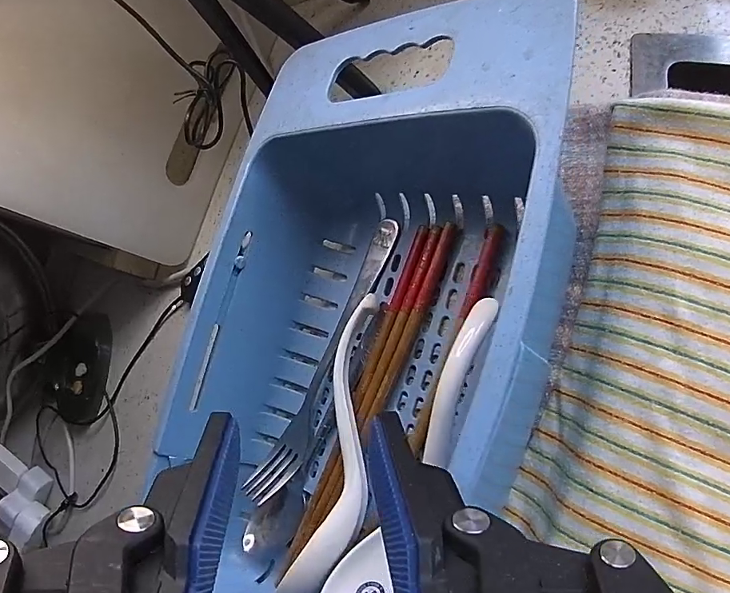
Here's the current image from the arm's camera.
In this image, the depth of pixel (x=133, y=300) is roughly 44 cm.
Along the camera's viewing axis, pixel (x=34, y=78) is 28 cm out.
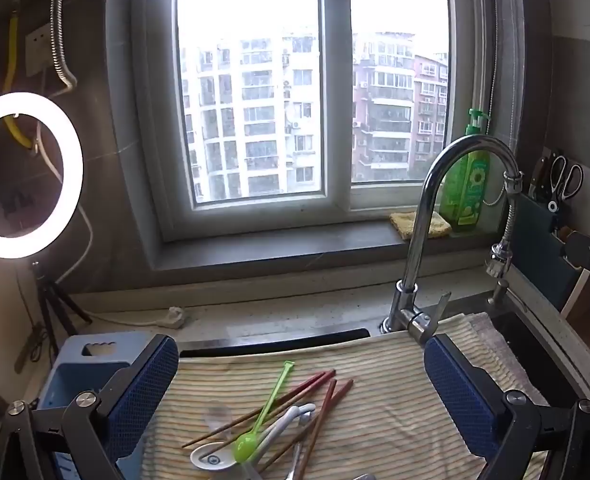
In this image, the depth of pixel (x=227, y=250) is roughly 57 cm.
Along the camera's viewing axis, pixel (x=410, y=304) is 43 cm out.
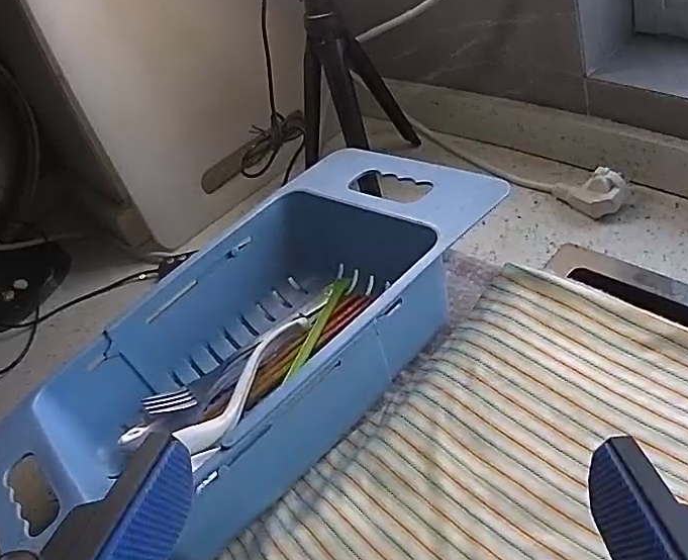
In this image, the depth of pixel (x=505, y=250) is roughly 47 cm.
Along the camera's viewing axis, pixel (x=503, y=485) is 29 cm out.
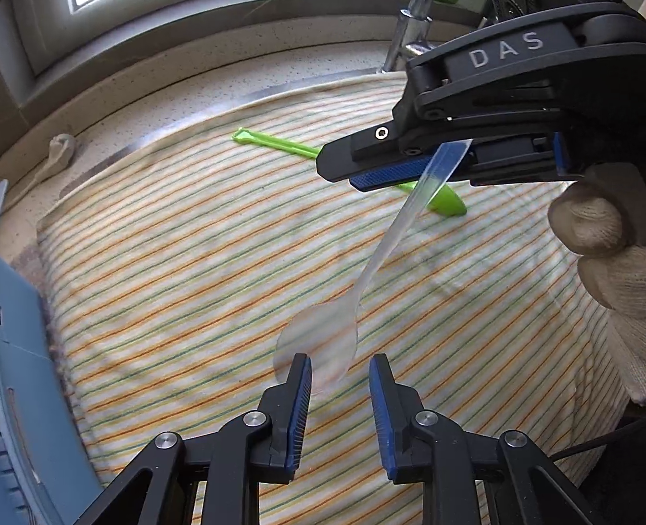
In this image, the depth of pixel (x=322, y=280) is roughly 16 cm.
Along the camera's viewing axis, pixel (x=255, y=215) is 18 cm out.
